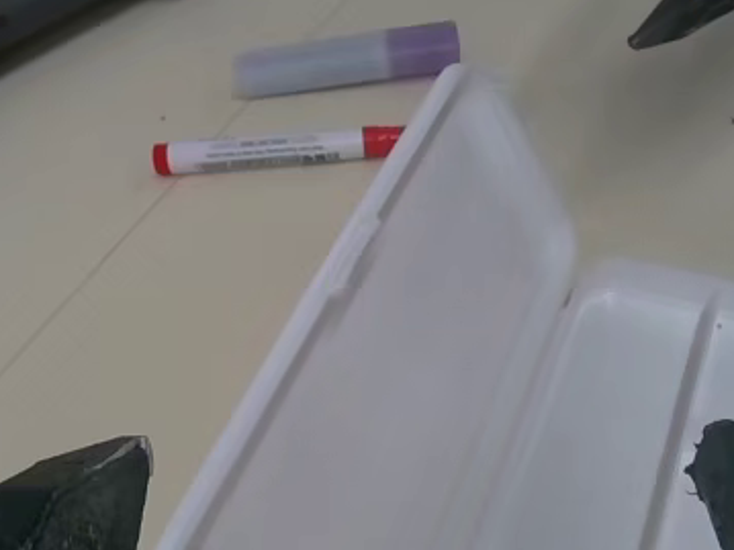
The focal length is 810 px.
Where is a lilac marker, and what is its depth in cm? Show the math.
Pixel: (418, 50)
Opposite edges: (233, 76), (458, 45)
Span in the image = sqrt((458 - 233)^2 + (76 - 45)^2) = 227 px
Physical span ≈ 11.0 cm
Depth = focal length * physical span / span in the image = 810 * 11.0 / 227 = 39.3 cm
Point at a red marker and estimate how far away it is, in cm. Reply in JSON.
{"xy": [364, 142], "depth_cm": 35.7}
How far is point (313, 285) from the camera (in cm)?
19.4
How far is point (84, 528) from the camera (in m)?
0.080
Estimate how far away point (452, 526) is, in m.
0.245
